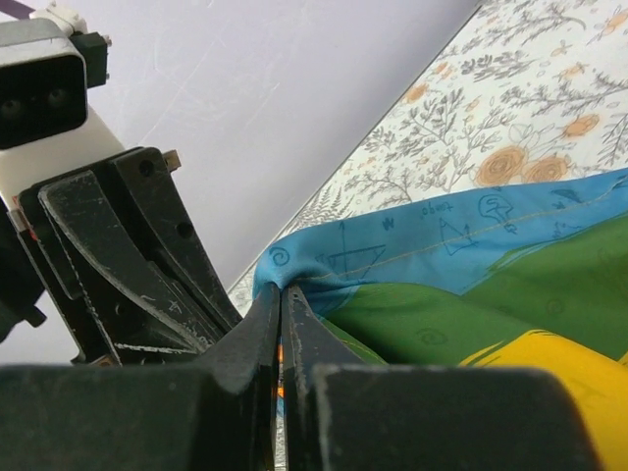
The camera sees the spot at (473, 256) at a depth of 197 millimeters.
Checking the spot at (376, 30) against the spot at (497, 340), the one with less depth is the spot at (497, 340).
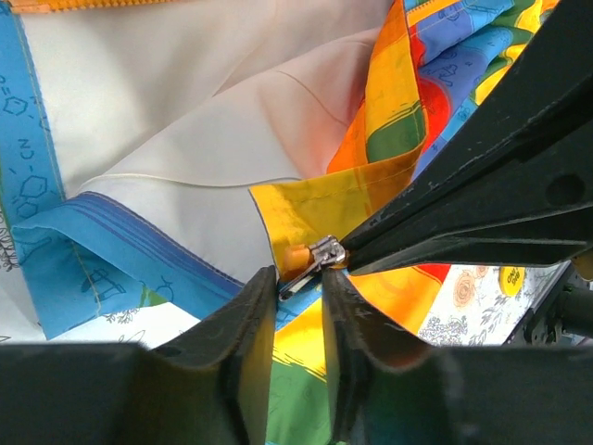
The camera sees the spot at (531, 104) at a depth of 95 millimeters.
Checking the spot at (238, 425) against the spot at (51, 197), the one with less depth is the spot at (238, 425).
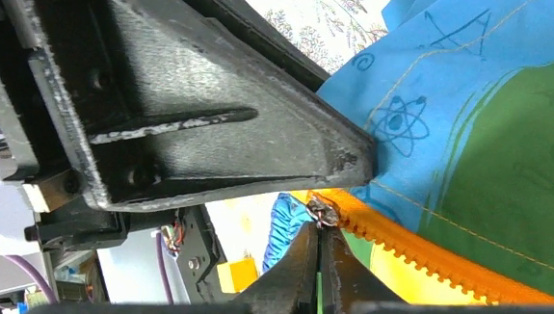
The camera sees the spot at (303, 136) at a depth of 116 millimeters.
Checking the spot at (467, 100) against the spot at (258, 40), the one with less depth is the spot at (467, 100).
